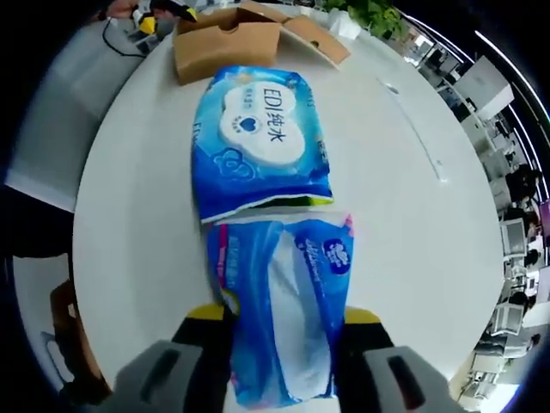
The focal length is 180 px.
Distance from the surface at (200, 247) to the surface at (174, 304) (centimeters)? around 5.7 cm
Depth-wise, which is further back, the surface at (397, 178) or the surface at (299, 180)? the surface at (397, 178)
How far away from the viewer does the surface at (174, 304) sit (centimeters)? around 12.2 cm
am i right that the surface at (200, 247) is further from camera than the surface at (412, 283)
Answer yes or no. no
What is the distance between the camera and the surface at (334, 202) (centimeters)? around 17.3 cm
